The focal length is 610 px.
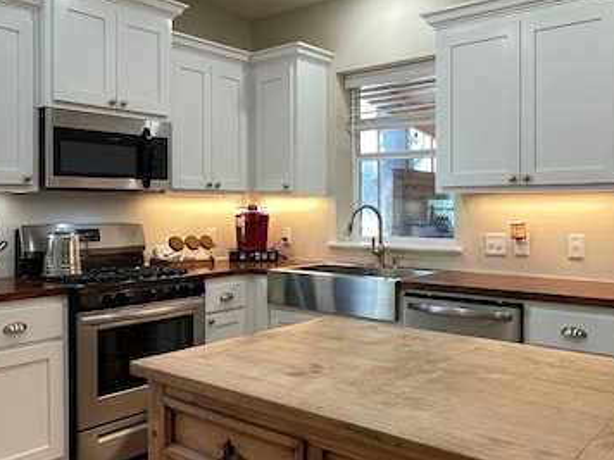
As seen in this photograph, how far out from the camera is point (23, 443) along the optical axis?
2.70 m

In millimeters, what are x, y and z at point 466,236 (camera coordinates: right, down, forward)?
(932, 37, 3632)

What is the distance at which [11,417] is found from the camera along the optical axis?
104 inches

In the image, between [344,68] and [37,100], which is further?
[344,68]

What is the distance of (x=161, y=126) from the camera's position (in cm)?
356

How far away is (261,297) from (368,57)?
1727 mm

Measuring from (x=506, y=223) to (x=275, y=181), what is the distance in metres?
1.52

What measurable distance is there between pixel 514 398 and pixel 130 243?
2.88 m

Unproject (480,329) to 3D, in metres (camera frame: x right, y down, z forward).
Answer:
(0.80, 0.46, 2.87)

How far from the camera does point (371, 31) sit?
403cm

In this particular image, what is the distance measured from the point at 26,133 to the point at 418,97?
2.37m

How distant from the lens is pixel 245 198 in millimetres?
4565

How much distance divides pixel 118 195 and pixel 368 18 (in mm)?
2001

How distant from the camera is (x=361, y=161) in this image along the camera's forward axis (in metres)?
4.27

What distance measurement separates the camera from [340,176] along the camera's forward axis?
4.29 m

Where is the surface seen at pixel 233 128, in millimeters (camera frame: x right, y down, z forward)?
(-506, -700, 4148)

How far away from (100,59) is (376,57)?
1.77 m

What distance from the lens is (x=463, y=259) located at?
12.0 ft

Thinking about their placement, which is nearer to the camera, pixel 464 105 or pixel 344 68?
pixel 464 105

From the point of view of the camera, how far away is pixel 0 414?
8.58 ft

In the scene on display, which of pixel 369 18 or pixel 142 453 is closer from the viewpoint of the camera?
pixel 142 453
